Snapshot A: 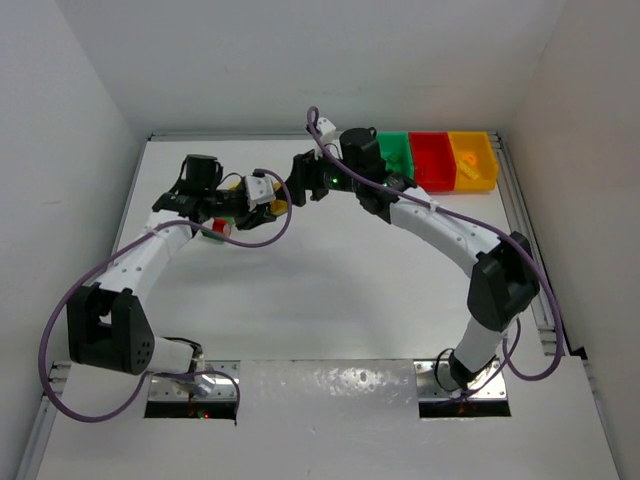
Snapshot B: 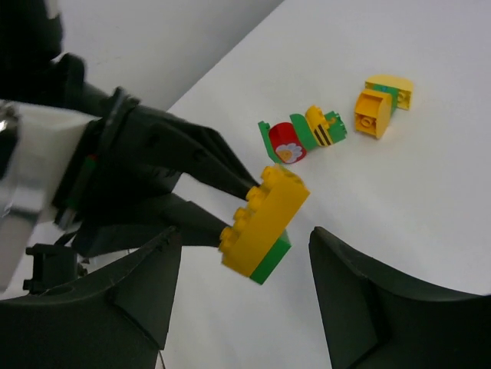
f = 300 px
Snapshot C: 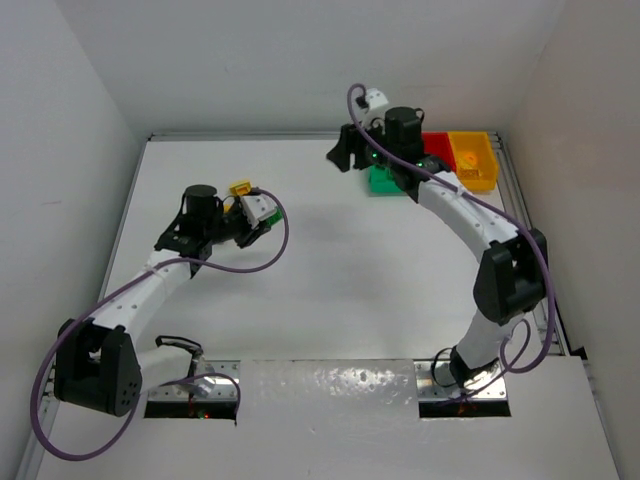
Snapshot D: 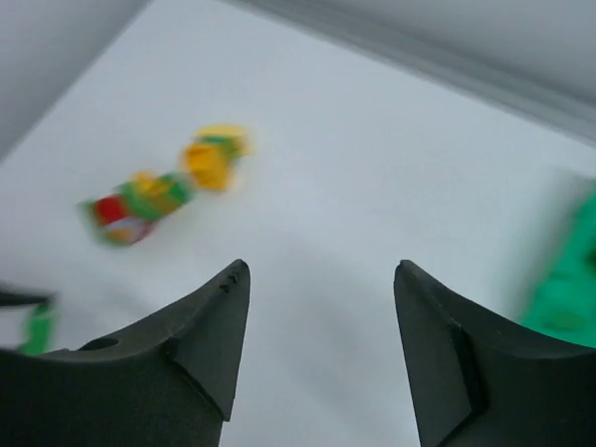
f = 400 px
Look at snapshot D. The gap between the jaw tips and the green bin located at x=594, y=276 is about 0.328 m.
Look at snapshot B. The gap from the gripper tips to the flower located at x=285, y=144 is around 0.277 m.
